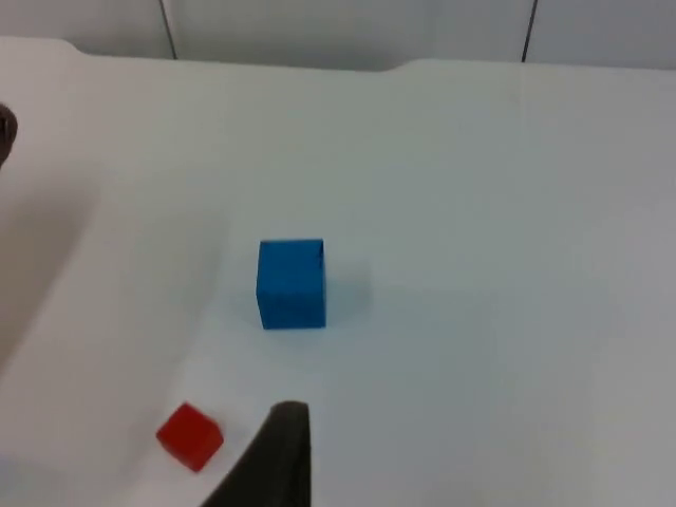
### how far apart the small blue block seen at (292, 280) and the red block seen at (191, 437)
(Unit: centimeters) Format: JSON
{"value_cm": 12.8}

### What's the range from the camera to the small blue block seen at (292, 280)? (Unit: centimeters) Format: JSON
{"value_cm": 46.7}

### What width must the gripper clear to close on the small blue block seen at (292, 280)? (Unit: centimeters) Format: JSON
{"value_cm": 4.9}

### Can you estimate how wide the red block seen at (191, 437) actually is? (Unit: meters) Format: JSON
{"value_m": 0.037}

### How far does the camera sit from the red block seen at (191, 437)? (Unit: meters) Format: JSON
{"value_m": 0.422}

